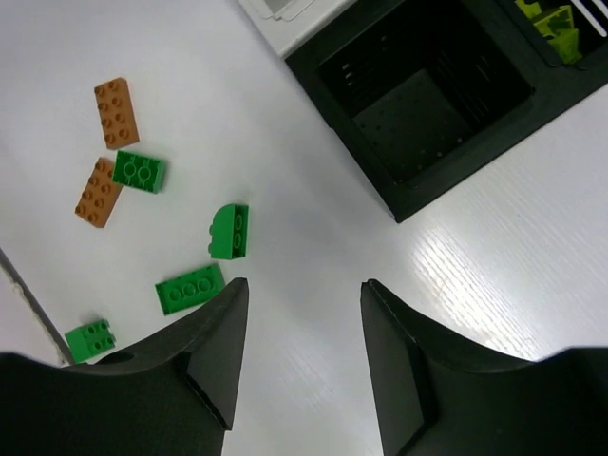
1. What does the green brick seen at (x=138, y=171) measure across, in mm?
Approximately 30 mm.
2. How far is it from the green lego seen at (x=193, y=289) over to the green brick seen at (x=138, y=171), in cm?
Approximately 11.9 cm.
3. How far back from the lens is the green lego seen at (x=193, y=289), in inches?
Maybe 13.5 in.
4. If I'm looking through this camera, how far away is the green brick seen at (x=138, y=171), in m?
Its depth is about 0.341 m.
